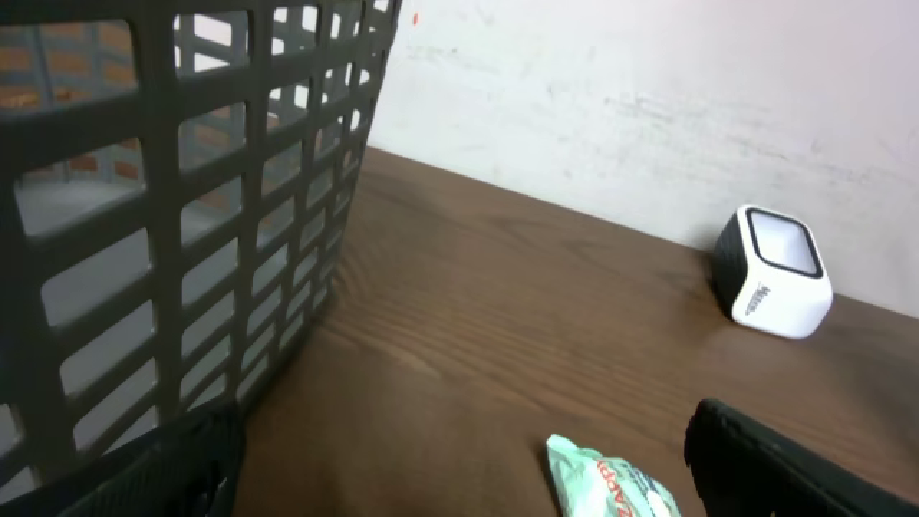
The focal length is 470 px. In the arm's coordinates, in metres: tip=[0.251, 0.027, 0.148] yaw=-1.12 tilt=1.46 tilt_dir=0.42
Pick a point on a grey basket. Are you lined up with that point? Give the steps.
Grey basket: pixel (187, 105)
Going straight down, the gripper lands: below the image
Offset right in the image ≈ -0.074 m
Offset up in the image ≈ 0.046 m
Image right, in the arm's axes = (cos(yaw), sin(yaw)) = (cos(-1.12), sin(-1.12)) = (0.436, -0.900)
Image up, in the arm's axes = (-sin(yaw), cos(yaw)) = (0.900, 0.436)
Move = offset right * image right + offset up * image up = -0.074 * (0.436, -0.900) + 0.046 * (0.900, 0.436) = (0.009, 0.087) m
Target = tip + move = (0.251, 0.027) + (0.009, 0.087) = (0.260, 0.114) m
Distance to move = sqrt(0.009^2 + 0.087^2) = 0.087 m
Lined up (within 0.02 m)? 0.087 >= 0.02, so no
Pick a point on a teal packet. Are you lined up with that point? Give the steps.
Teal packet: pixel (605, 488)
Going straight down, the gripper lands: below the image
Offset right in the image ≈ 0.108 m
Offset up in the image ≈ 0.074 m
Image right, in the arm's axes = (cos(yaw), sin(yaw)) = (cos(-1.12), sin(-1.12)) = (0.436, -0.900)
Image up, in the arm's axes = (-sin(yaw), cos(yaw)) = (0.900, 0.436)
Move = offset right * image right + offset up * image up = 0.108 * (0.436, -0.900) + 0.074 * (0.900, 0.436) = (0.114, -0.065) m
Target = tip + move = (0.251, 0.027) + (0.114, -0.065) = (0.365, -0.038) m
Distance to move = sqrt(0.114^2 + (-0.065)^2) = 0.131 m
Lined up (within 0.02 m)? 0.131 >= 0.02, so no
